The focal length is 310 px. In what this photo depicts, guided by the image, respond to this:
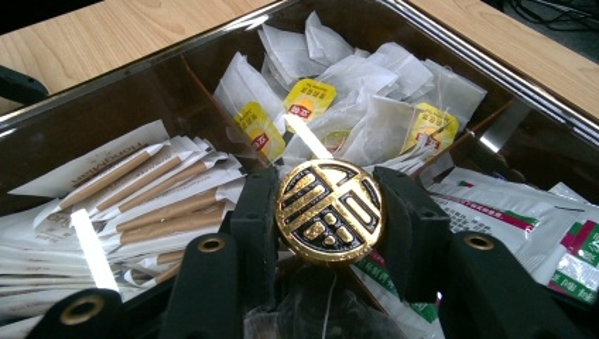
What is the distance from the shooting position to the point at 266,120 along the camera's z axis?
0.157 meters

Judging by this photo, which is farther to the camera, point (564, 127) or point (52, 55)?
point (52, 55)

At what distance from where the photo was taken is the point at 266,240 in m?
0.072

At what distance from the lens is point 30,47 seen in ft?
0.831

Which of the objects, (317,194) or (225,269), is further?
(317,194)

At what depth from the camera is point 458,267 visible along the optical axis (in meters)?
0.063

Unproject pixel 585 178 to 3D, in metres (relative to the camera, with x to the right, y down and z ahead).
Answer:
(0.135, 0.004, 0.144)

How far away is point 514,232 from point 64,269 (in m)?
0.175

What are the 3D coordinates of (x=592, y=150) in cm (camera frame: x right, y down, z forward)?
(13.2, -0.8, 13.7)

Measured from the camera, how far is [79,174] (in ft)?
0.466

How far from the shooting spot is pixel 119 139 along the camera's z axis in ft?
0.477

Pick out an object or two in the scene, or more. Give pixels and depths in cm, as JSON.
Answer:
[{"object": "yellow teabag tags", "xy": [308, 99], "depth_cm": 16.0}, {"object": "paper stick sachets", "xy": [133, 194], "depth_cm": 14.5}, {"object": "round black disc", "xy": [328, 211], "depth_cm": 8.6}]

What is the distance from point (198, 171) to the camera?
0.494 ft

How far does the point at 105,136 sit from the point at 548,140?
222 mm

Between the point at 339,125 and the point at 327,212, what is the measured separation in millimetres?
67

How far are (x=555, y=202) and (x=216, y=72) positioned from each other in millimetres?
177

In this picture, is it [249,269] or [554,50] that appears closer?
[249,269]

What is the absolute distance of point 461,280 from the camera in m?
0.062
